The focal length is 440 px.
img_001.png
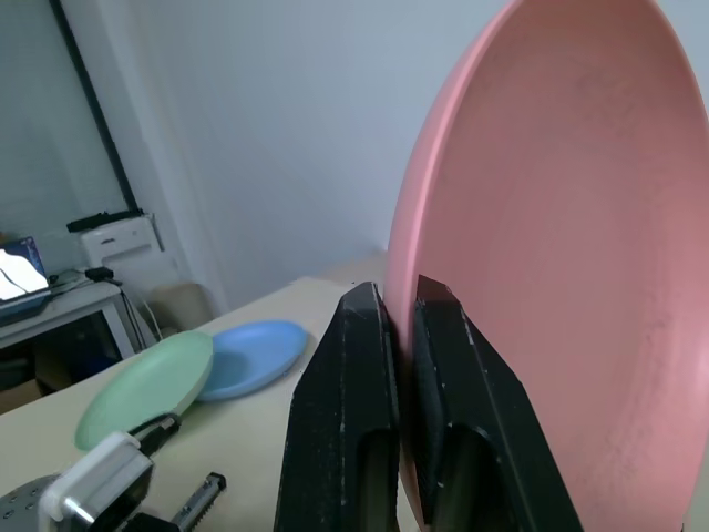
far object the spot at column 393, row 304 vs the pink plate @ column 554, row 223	The pink plate @ column 554, row 223
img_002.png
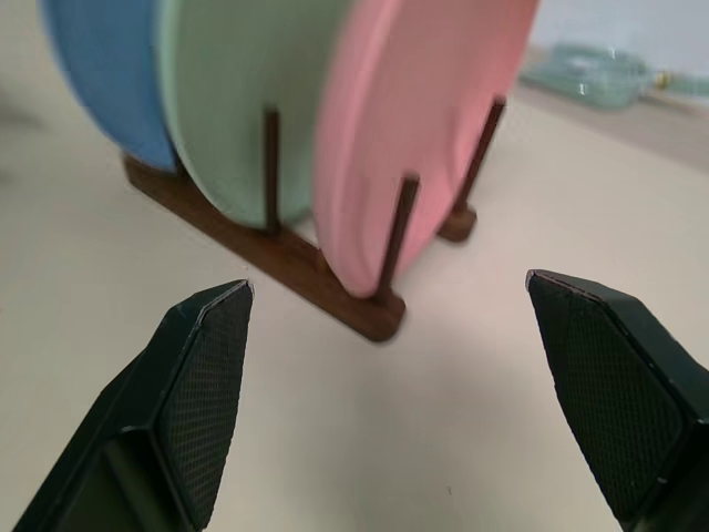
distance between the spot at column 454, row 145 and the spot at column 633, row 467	9 in
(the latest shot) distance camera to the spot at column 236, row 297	3 in
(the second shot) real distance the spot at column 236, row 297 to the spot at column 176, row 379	1 in
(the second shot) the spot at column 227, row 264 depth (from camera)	10 in
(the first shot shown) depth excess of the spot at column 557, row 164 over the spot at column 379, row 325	3 in
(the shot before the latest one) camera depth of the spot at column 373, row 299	3 in
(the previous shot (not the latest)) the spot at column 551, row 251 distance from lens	6 in
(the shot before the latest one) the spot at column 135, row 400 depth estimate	23 in
